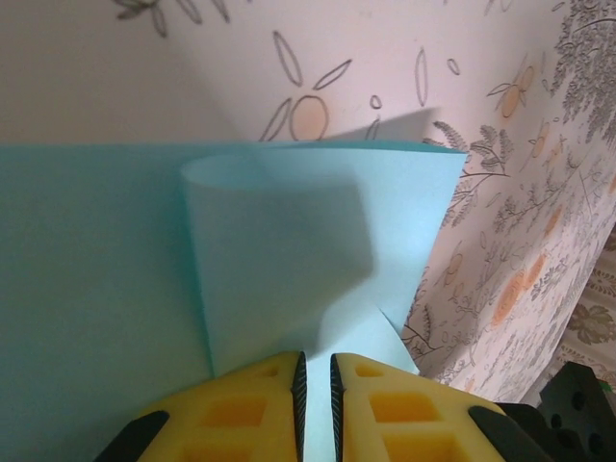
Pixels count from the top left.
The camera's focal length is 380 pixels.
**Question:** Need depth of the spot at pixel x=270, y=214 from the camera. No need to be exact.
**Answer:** Looks like 3 inches.

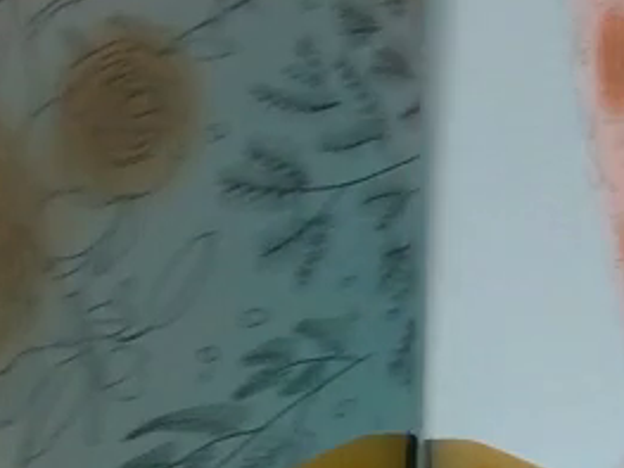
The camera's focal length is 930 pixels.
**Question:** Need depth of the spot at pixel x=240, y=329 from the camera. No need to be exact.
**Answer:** Looks like 7 inches.

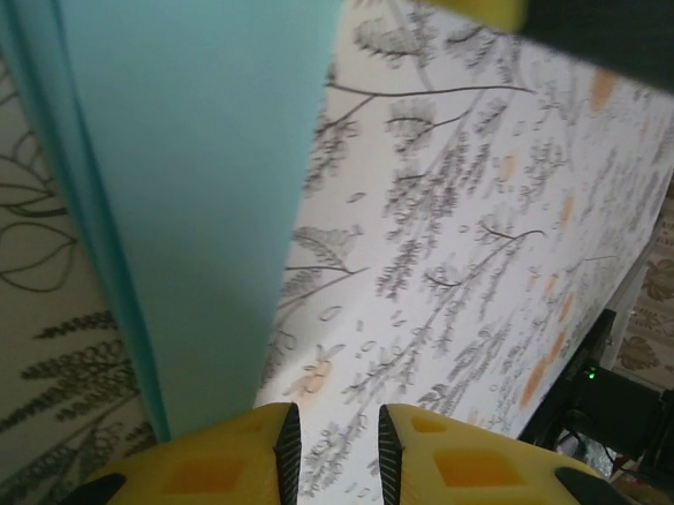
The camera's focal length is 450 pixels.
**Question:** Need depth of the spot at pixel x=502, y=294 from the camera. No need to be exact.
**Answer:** Looks like 8 inches.

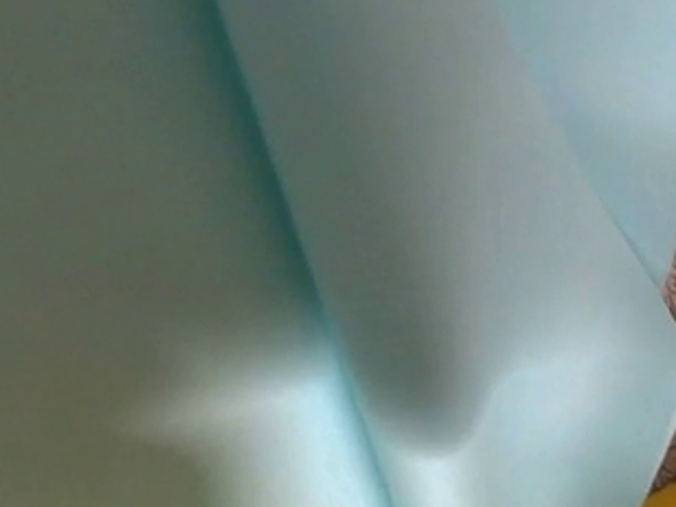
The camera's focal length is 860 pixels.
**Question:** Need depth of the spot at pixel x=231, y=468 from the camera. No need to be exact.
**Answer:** Looks like 4 inches.

